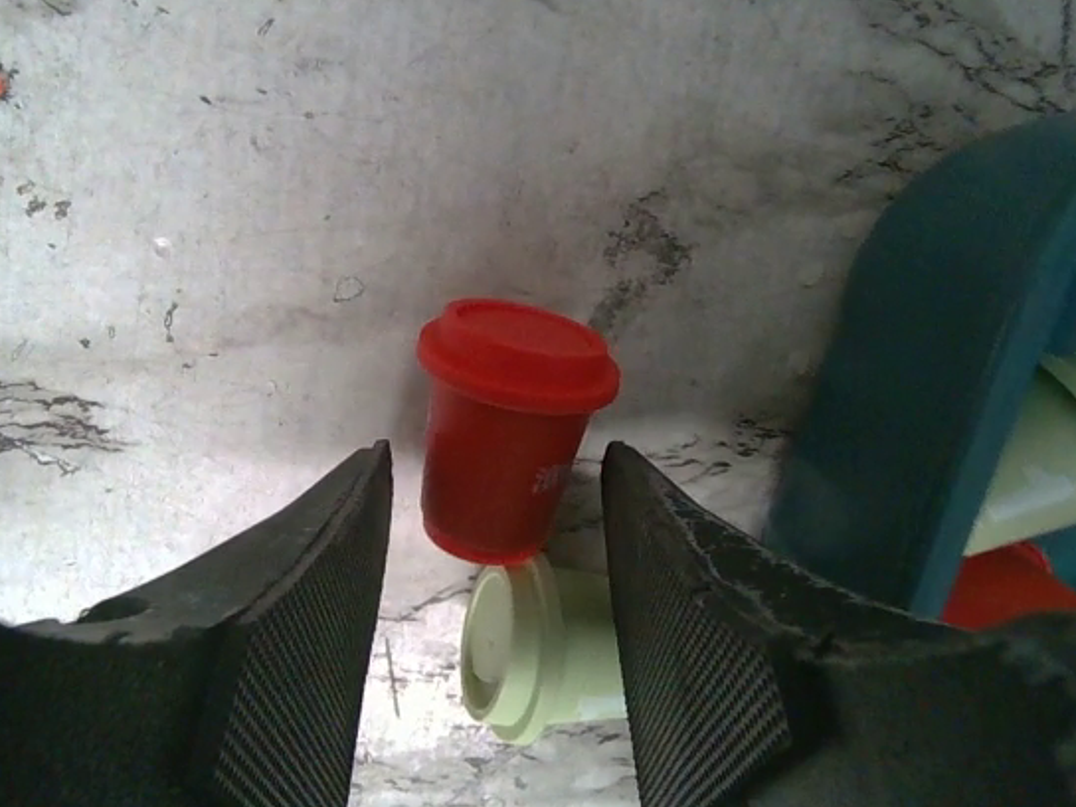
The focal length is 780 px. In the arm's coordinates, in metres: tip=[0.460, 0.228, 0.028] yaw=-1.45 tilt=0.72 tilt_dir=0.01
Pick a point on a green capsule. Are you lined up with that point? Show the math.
Green capsule: pixel (535, 655)
Where the gripper would land, going straight down: (479, 468)
Gap right in the picture ≈ 0.009 m
Gap up in the picture ≈ -0.030 m
Picture right, in the arm's axes = (cos(yaw), sin(yaw)) = (cos(-1.45), sin(-1.45)) = (0.121, -0.993)
Picture up, in the arm's axes = (-sin(yaw), cos(yaw)) = (0.993, 0.121)
Move = gap right * picture right + gap up * picture up = 0.009 * (0.121, -0.993) + (-0.030) * (0.993, 0.121) = (-0.029, -0.013) m
Goal = tip + move = (0.460, 0.228) + (-0.029, -0.013) = (0.431, 0.215) m
Distance to move = sqrt((-0.029)^2 + (-0.013)^2) = 0.032 m
Lined up (within 0.02 m)? 0.032 >= 0.02, so no
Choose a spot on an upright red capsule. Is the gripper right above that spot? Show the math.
Upright red capsule: pixel (509, 432)
Where the gripper would land, going straight down: (479, 468)
Gap right in the picture ≈ 0.004 m
Gap up in the picture ≈ 0.012 m
Picture right, in the arm's axes = (cos(yaw), sin(yaw)) = (cos(-1.45), sin(-1.45)) = (0.121, -0.993)
Picture up, in the arm's axes = (-sin(yaw), cos(yaw)) = (0.993, 0.121)
Move = gap right * picture right + gap up * picture up = 0.004 * (0.121, -0.993) + 0.012 * (0.993, 0.121) = (0.012, -0.003) m
Goal = tip + move = (0.460, 0.228) + (0.012, -0.003) = (0.472, 0.225) m
Distance to move = sqrt(0.012^2 + (-0.003)^2) = 0.012 m
Lined up (within 0.02 m)? 0.012 < 0.02, so yes
